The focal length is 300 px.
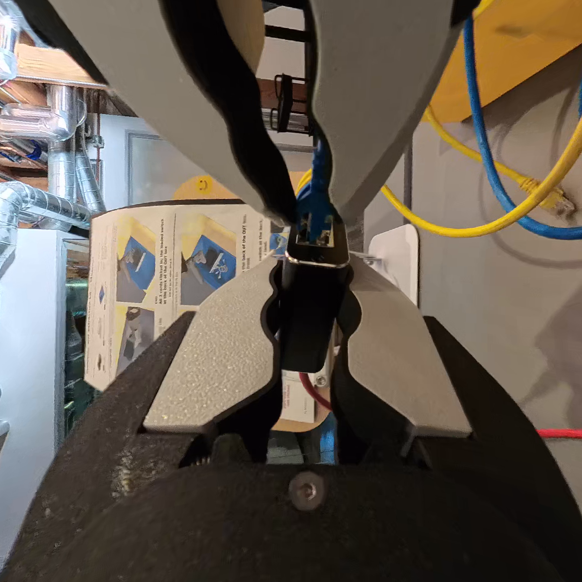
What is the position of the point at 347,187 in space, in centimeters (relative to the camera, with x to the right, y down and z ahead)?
(1.5, -2.6, 7.3)

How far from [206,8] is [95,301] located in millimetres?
567

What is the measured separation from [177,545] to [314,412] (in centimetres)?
36.5

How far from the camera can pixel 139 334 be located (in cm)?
45.4

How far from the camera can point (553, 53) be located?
201mm

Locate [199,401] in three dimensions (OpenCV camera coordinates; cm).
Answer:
(-2.0, 2.4, 7.0)

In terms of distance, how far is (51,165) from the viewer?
3.012 m

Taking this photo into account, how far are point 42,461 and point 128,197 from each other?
2.774m

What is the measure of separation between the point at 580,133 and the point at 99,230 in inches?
23.60

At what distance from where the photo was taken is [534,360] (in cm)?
23.4

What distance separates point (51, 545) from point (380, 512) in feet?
0.167

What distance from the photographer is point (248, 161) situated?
0.242ft

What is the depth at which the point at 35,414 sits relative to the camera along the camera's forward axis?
2.510m

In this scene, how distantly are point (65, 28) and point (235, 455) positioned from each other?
0.085 meters

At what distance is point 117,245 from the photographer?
18.52 inches

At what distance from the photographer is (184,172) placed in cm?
393.8

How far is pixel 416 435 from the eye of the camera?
0.062m

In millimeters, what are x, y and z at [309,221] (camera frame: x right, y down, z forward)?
(7, -24, 99)
